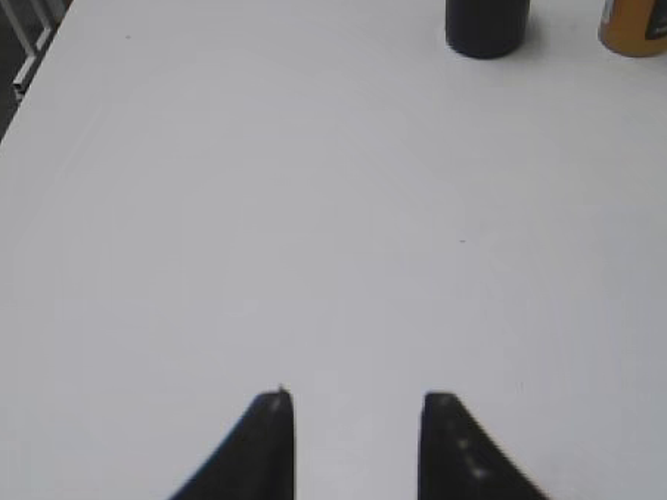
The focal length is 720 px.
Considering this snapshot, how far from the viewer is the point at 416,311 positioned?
38.7 centimetres

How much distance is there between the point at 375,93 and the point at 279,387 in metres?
0.236

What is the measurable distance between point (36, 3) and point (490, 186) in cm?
138.1

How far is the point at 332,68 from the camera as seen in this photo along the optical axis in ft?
1.740

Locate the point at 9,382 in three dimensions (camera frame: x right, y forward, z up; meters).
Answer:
(-0.167, 0.377, -0.068)

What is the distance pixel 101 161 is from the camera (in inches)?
18.97

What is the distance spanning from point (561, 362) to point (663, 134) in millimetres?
189

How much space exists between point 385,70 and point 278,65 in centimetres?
8.0

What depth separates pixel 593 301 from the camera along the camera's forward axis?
383 millimetres

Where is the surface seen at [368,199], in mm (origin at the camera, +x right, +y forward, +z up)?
(21, 442, 31)

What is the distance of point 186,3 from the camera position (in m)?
0.599

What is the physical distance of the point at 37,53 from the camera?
1.564 meters

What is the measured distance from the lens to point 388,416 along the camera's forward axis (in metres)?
0.349

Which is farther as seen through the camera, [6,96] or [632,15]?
[6,96]

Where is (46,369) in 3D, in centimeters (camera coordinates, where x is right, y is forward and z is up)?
(-14.9, 38.1, -6.2)

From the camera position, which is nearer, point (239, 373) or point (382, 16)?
point (239, 373)

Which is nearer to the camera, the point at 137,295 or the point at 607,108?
the point at 137,295

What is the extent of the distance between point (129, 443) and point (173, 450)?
2.3 centimetres

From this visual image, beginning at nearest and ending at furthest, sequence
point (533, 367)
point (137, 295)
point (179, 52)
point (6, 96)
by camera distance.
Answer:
point (533, 367) → point (137, 295) → point (179, 52) → point (6, 96)

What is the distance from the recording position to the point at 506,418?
344mm

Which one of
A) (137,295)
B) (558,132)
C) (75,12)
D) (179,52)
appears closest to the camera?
(137,295)

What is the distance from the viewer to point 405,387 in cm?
35.9

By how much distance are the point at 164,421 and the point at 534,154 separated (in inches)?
10.79
